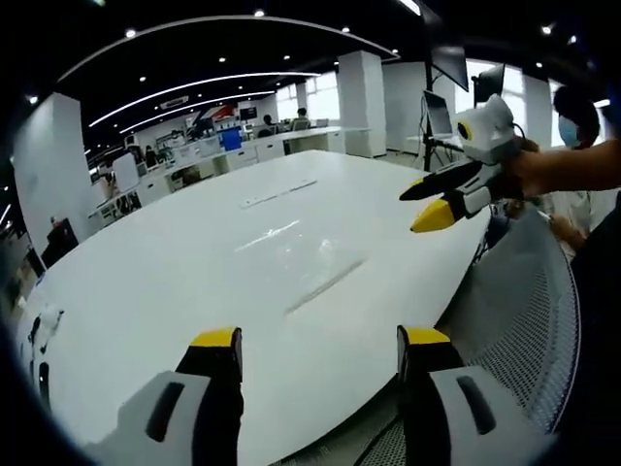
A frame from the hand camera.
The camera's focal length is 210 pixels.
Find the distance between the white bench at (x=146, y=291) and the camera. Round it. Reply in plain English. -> It's roughly 0.32 meters from the lens.
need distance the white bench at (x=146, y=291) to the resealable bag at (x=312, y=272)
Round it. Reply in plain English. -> roughly 0.37 meters
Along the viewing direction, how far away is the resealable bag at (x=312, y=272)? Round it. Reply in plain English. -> It's about 0.35 meters away.
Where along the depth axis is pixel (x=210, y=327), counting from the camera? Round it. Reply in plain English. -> About 0.26 meters.
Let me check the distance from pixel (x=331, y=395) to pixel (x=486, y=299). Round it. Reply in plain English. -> Around 0.23 meters.
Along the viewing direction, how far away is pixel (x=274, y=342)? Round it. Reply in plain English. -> Its depth is about 0.24 meters.
